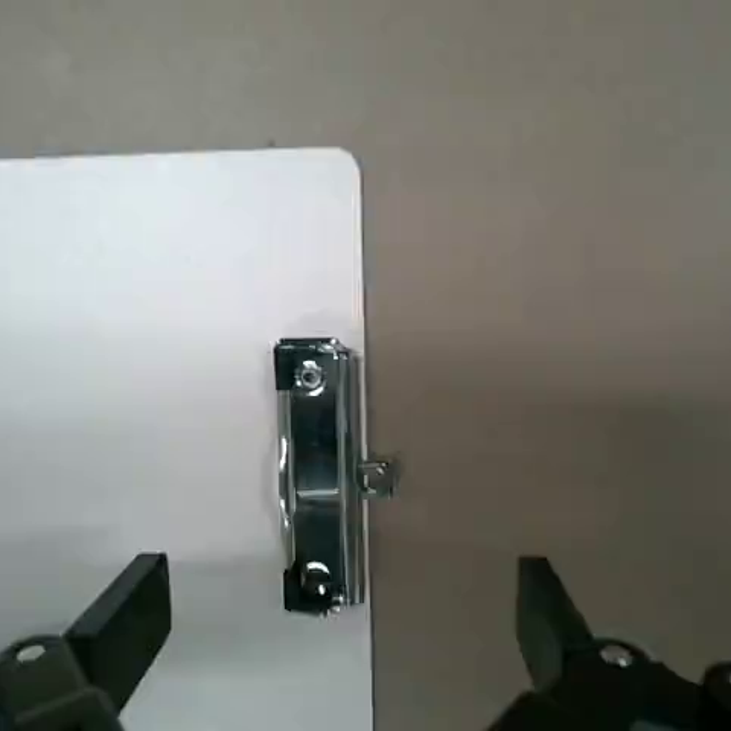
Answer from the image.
Q1. Using the camera on my hand, how far up or down is the metal clip at (326, 472) from where I point?
A1. 0.5 in up.

Q2. Check: the metal clip at (326, 472) lies to the left of the end effector?
A2. Yes

Q3. How far does the metal clip at (326, 472) lie from the point of view of this shot?
A3. Approximately 7.9 in.

